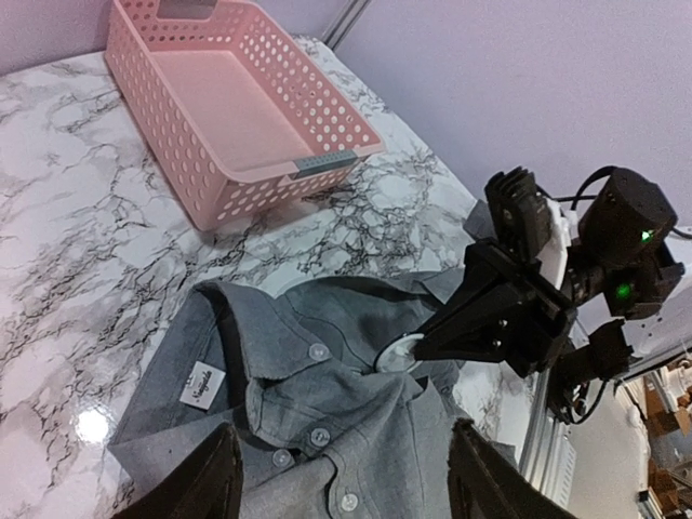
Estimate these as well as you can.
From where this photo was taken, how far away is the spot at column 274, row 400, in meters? That's 0.203m.
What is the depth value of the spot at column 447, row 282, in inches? Looks like 16.0in.
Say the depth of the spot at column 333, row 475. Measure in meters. I'd estimate 0.194m.
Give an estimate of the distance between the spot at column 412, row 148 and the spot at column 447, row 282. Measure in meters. Just about 0.292m.
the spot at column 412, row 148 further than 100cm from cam No
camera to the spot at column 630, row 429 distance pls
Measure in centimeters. 64.0cm or so.
